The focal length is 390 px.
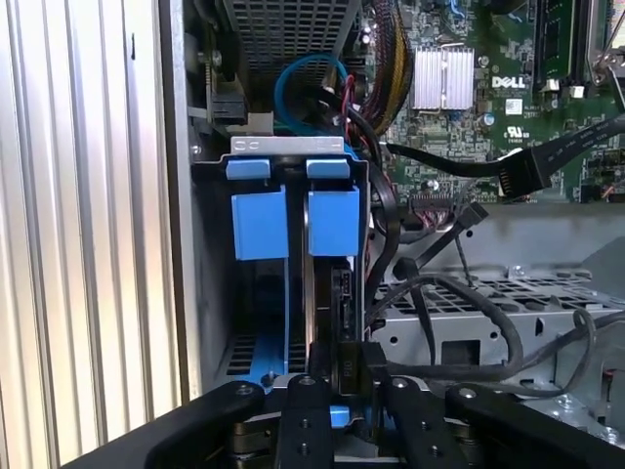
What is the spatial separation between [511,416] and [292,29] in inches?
6.49

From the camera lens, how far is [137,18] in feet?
0.93

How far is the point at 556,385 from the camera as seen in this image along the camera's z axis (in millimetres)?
231

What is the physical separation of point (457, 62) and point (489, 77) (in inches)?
1.23

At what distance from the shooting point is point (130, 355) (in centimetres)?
30.9

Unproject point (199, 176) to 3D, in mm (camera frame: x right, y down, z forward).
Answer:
(-44, -24, 149)

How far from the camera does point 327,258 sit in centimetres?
16.0

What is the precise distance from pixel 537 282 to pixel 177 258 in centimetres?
27.9

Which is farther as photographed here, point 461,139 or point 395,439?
point 461,139

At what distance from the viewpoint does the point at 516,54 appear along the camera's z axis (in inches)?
11.23

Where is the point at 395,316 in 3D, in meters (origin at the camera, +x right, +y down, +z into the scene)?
(0.049, 0.045, 0.226)

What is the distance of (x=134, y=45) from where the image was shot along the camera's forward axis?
284mm

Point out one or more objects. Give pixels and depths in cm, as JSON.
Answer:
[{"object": "disk", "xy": [333, 222], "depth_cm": 15.4}, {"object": "perforated cage", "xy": [489, 323], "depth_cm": 22.7}, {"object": "black plug", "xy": [349, 361], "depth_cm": 15.8}]

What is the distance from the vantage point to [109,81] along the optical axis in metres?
0.28

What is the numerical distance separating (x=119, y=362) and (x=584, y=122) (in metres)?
0.41

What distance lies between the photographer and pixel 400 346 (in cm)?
22.3

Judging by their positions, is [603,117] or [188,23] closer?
[188,23]

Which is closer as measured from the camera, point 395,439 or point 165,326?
point 395,439
